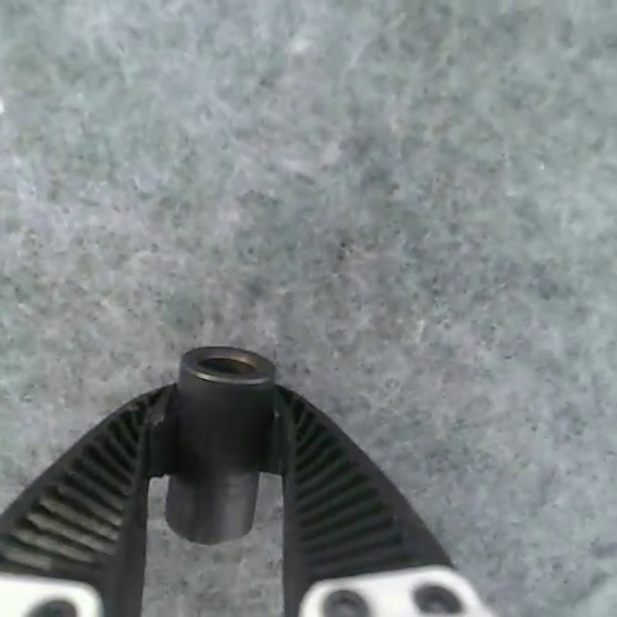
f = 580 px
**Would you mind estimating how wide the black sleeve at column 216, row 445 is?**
0.019 m

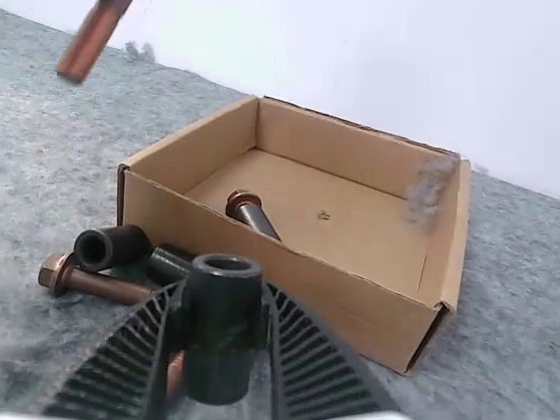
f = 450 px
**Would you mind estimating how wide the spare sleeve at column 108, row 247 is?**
0.017 m

